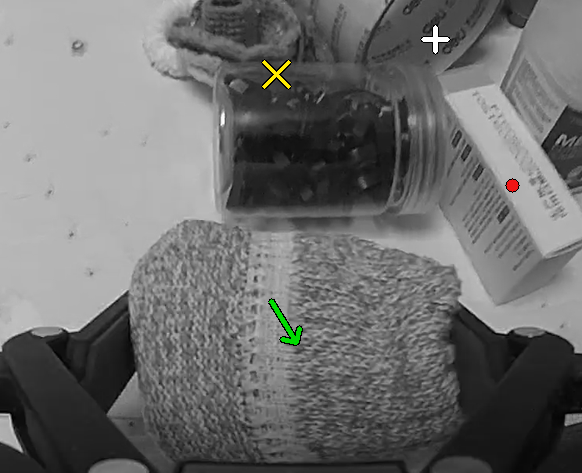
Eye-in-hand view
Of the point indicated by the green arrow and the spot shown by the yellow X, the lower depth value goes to the point indicated by the green arrow.
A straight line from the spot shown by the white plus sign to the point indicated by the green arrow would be 16 cm long.
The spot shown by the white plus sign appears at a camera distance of 23 cm.
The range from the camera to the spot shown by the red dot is 18 cm.
